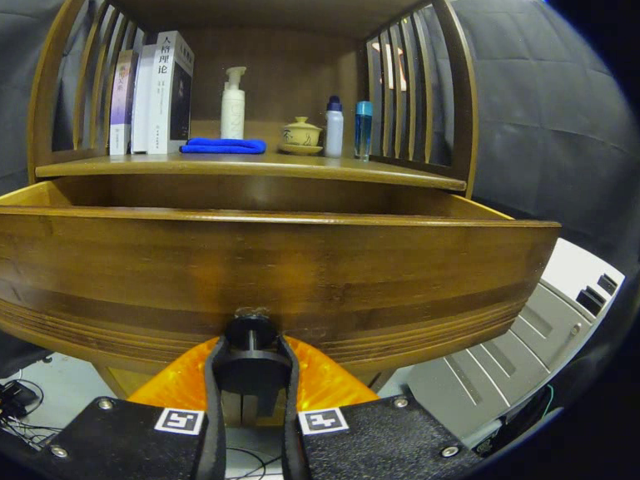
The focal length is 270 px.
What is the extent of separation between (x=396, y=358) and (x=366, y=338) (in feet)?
0.125

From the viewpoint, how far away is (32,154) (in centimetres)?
15.7

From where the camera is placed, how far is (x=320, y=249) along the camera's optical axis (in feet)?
0.433

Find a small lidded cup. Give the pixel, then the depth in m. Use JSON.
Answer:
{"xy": [301, 135], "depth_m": 0.453}

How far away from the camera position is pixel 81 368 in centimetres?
58.4

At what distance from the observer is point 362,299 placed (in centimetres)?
15.0

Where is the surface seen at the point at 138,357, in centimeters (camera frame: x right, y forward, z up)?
(-10.7, 12.8, -8.9)

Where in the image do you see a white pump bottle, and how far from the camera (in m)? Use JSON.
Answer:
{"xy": [233, 104], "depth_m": 0.413}

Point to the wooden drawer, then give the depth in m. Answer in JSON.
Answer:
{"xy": [245, 266], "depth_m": 0.126}

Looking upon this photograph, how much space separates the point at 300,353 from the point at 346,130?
0.584m

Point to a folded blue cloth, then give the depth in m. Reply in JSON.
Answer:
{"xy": [222, 145], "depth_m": 0.402}

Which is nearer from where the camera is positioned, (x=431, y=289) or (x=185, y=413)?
(x=185, y=413)

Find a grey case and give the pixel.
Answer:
[511,349]

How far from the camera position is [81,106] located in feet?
0.740

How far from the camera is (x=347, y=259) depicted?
13.8cm

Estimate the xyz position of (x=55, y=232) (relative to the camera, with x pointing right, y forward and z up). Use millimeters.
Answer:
(-136, 93, 2)

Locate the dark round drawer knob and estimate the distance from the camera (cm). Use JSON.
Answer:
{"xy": [250, 330], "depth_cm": 12.9}

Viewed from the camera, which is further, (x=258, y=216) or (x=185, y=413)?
(x=258, y=216)

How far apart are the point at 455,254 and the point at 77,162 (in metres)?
0.399

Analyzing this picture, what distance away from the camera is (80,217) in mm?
95

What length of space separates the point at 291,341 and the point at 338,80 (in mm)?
625

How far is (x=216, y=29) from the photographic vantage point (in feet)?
1.325

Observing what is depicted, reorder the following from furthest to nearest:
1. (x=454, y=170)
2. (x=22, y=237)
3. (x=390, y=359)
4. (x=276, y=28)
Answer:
(x=276, y=28), (x=454, y=170), (x=390, y=359), (x=22, y=237)
